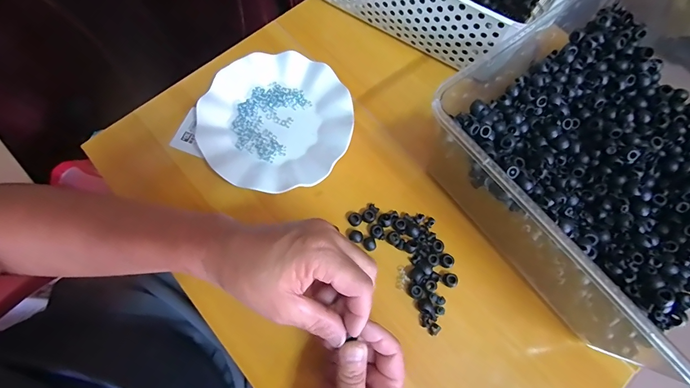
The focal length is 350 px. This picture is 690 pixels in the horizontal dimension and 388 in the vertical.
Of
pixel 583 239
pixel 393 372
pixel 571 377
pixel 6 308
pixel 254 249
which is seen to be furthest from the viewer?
pixel 6 308

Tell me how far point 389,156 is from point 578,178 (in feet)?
0.67

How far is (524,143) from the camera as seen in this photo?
1.255ft

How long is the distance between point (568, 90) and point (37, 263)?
21.16 inches

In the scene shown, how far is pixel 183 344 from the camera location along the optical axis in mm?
411

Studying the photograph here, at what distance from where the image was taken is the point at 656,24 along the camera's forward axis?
1.03 meters

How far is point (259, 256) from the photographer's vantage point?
247mm

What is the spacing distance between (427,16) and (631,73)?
9.08 inches

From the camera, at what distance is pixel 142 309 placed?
1.307 ft

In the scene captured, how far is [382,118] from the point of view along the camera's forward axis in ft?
1.47

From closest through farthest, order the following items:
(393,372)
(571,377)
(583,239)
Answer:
(393,372), (583,239), (571,377)

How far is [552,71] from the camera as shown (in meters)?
0.39

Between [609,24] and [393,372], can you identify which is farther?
[609,24]

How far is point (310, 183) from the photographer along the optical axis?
0.39 metres

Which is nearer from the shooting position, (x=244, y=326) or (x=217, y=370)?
(x=244, y=326)

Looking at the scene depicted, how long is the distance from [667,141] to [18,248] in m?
0.61

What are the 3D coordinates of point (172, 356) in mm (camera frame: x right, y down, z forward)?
(-199, 188, 401)

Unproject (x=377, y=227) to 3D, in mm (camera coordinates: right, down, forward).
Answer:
(36, 37, 388)

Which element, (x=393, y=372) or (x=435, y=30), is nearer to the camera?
(x=393, y=372)

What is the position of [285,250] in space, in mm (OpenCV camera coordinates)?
(-42, 40, 244)

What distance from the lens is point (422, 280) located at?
14.56 inches

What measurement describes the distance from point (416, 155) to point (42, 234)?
370mm

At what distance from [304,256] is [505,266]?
25.4 centimetres
